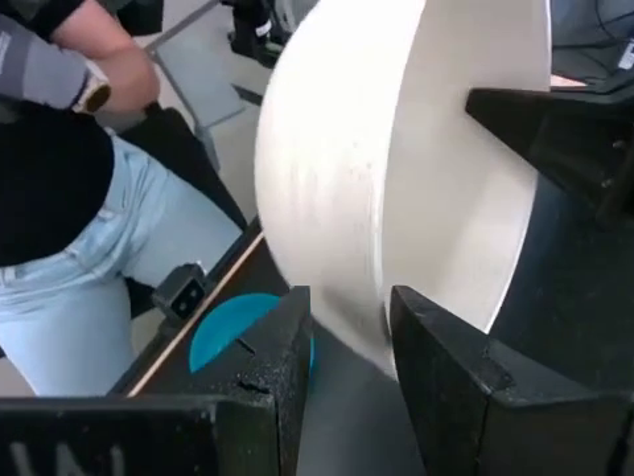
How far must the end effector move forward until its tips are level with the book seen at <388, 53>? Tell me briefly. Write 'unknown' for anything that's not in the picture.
unknown
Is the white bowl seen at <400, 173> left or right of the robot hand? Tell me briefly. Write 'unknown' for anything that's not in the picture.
Going by the photo, right.
